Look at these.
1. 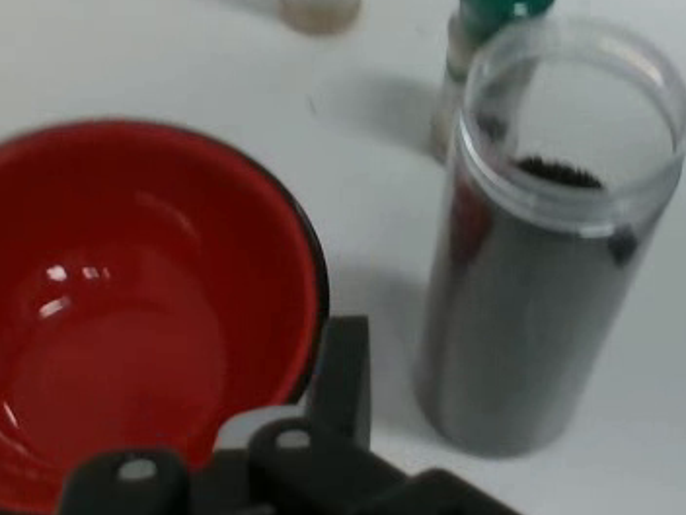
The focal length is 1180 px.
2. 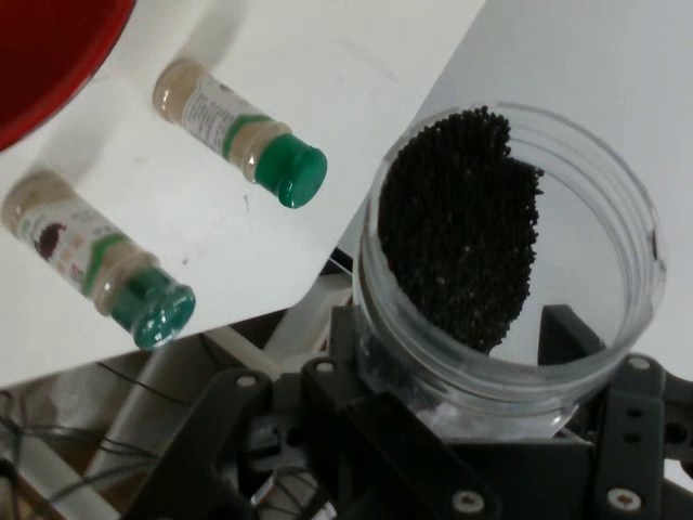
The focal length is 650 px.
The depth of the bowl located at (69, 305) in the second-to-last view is 18.3 in.
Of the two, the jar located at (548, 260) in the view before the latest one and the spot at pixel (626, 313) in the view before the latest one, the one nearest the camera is the jar located at (548, 260) in the view before the latest one.
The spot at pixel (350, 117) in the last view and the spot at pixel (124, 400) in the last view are 43.9 in apart.
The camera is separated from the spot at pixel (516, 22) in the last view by 34.1 in.
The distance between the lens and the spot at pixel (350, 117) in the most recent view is 24.0 in.
